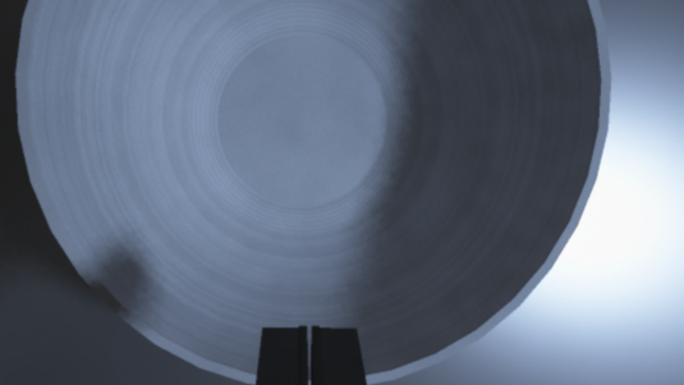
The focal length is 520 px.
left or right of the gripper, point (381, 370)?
right
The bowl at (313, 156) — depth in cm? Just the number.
20.7
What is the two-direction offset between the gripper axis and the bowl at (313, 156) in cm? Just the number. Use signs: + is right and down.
0.4, -1.1
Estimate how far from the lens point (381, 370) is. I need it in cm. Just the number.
15.4
